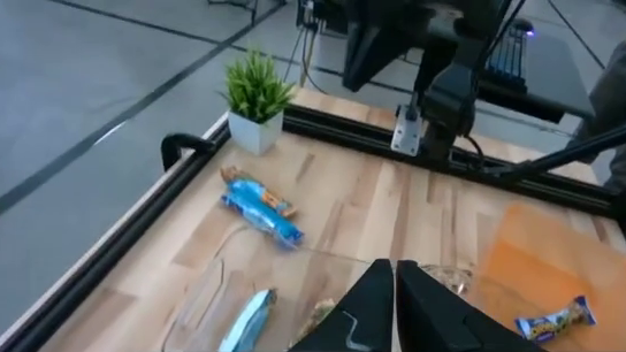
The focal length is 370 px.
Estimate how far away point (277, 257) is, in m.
0.490
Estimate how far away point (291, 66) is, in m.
2.754
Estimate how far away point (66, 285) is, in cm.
39.5
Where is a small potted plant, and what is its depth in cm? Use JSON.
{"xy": [258, 96], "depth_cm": 56.3}
